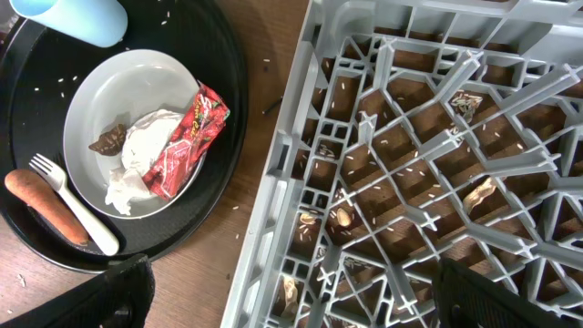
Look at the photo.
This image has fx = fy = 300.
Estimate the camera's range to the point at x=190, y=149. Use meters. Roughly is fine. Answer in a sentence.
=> In camera coordinates, the point at x=190, y=149 has a depth of 0.30 meters.
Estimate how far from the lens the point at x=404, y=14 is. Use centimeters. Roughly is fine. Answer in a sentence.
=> The camera is separated from the point at x=404, y=14 by 25 centimeters.
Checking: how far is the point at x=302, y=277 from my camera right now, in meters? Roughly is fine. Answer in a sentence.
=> In this image, the depth of the point at x=302, y=277 is roughly 0.27 meters.
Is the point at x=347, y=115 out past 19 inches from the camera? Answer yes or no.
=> no
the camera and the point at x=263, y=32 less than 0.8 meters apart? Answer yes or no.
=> yes
